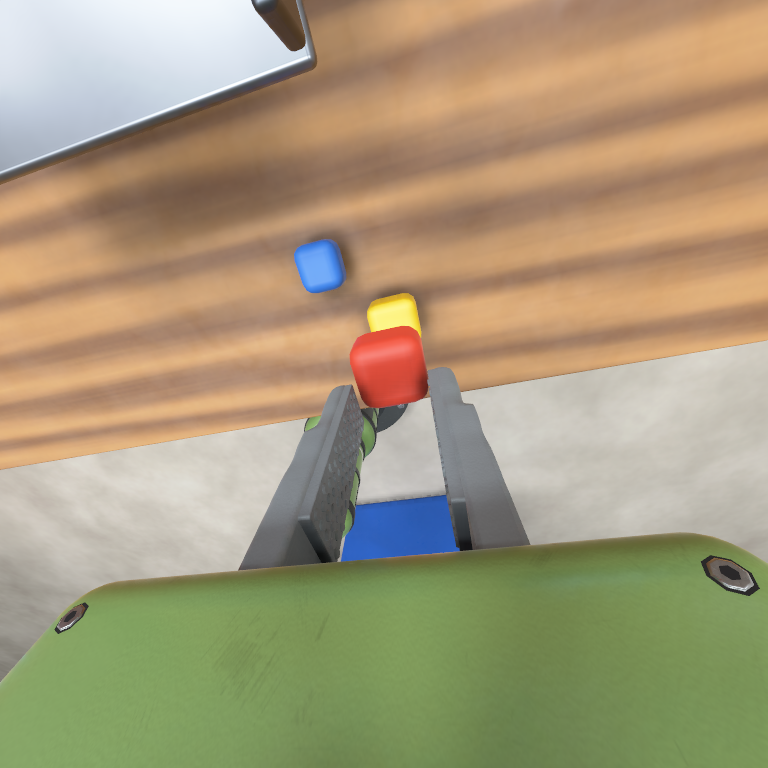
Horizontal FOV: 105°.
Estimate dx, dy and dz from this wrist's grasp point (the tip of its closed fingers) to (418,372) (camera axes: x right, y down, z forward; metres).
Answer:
(0.010, -0.005, -0.018)

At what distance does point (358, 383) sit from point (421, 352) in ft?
0.10

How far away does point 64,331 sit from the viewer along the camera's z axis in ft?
0.83

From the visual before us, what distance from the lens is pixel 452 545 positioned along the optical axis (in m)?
1.14

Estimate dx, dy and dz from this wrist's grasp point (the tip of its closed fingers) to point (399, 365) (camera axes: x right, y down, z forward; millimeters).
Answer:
(1, -8, -21)

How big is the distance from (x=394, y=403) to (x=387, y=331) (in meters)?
0.03

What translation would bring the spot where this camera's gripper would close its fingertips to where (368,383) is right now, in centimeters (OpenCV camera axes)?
(-1.2, 0.0, -1.6)

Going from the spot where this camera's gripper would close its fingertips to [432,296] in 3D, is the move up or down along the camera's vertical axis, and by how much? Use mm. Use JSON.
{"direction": "up", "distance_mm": 67}

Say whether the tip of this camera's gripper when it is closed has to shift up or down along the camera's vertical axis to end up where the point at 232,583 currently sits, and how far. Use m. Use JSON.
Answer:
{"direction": "down", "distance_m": 0.032}

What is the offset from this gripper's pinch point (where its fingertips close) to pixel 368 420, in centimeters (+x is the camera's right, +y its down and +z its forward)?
(-4.8, 10.1, 66.0)

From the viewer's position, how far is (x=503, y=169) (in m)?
0.18

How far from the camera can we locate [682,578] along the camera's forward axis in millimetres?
34

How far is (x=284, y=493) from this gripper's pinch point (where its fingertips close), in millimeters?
80

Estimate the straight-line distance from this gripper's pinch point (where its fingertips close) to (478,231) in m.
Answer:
0.13

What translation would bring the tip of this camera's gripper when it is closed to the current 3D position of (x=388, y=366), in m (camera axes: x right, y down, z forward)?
(-0.003, -0.008, -0.020)

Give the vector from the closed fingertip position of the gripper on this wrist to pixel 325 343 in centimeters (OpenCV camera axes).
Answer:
(-5.5, -3.4, 9.9)

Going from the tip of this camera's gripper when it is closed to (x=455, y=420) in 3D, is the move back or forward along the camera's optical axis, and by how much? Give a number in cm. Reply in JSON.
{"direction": "back", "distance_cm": 5.6}

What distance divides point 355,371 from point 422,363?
1.18 inches

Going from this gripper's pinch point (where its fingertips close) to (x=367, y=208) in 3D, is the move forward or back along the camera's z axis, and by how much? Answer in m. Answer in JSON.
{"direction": "forward", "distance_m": 0.050}

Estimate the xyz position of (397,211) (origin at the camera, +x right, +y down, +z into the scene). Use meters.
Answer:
(0.009, -0.117, 0.197)
